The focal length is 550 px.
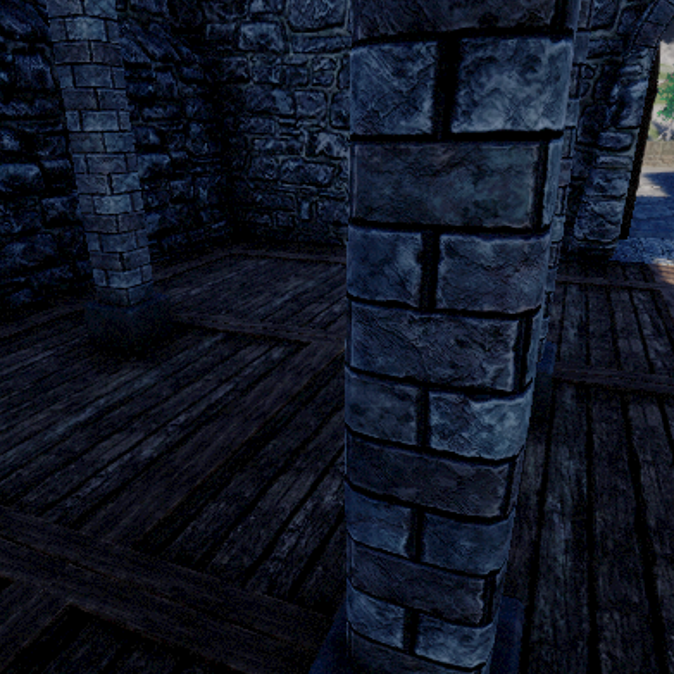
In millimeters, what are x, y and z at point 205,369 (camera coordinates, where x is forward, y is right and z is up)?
(4409, -1053, -268)

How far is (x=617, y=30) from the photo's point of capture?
6899mm

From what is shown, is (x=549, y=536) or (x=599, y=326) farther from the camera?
(x=599, y=326)

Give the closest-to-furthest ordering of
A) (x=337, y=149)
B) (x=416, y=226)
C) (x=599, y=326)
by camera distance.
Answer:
(x=416, y=226), (x=599, y=326), (x=337, y=149)

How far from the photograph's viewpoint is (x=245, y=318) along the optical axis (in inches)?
221

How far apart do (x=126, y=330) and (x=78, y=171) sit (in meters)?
1.31

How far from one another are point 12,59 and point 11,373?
11.5 feet

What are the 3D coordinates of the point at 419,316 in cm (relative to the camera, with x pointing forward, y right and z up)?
(107, 16, 4)

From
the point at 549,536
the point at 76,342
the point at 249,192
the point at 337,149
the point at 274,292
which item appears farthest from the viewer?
the point at 249,192

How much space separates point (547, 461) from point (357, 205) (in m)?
2.62

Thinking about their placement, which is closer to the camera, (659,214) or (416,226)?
(416,226)

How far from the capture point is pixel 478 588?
4.07ft

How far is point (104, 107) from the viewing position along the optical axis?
419 cm

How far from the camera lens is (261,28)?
8531 millimetres

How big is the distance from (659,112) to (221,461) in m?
92.7

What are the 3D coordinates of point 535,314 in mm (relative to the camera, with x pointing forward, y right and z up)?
(1046, 373, 41)

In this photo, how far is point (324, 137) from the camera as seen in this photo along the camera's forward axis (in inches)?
343

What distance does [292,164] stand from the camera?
9.06 metres

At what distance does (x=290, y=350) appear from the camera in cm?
477

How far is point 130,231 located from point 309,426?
7.67ft

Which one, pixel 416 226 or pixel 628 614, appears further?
pixel 628 614

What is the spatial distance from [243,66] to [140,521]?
8075 mm

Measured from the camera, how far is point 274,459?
10.5 feet
